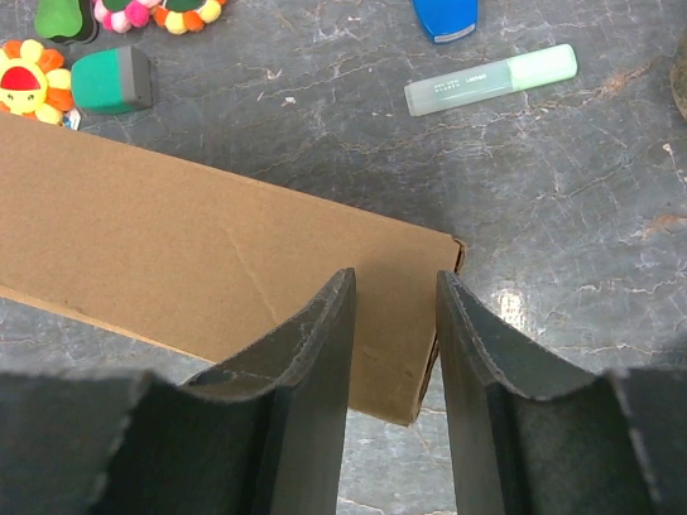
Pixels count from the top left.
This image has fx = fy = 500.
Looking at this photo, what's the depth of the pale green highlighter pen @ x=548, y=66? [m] 0.328 metres
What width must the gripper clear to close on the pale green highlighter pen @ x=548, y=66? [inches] 0.9 inches
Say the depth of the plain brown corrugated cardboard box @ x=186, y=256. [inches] 6.7 inches
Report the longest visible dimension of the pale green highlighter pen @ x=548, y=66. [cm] 11.5 centimetres
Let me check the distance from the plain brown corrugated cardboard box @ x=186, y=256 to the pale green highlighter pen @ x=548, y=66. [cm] 26.0 centimetres
